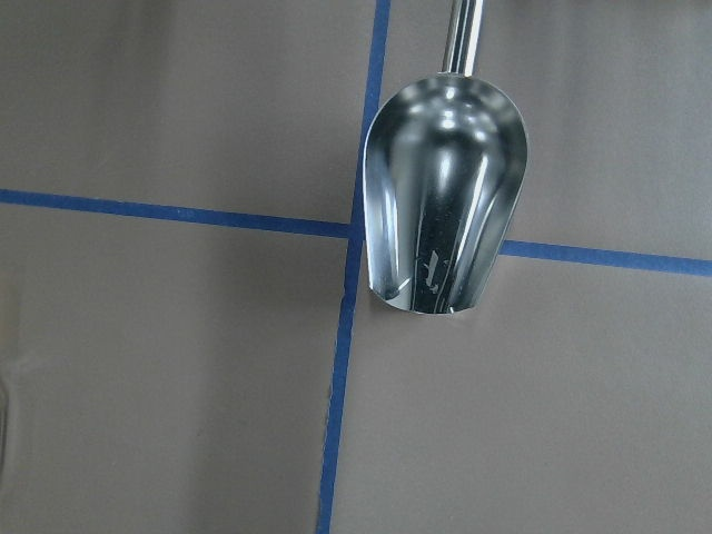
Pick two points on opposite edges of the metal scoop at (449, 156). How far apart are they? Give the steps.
Real span ≈ 9.7 cm
Edges: (363, 156), (526, 156)
Apparent span = 526 - 363 = 163 px
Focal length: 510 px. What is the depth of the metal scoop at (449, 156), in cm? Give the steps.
Depth = focal length · real span / apparent span = 510 · 9.7 / 163 = 30.3 cm
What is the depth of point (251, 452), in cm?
35.3
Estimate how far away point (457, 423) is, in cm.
34.1
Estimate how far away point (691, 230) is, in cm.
33.1
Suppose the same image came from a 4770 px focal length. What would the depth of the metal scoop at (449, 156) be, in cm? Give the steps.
Depth = focal length · real span / apparent span = 4770 · 9.7 / 163 = 283.9 cm
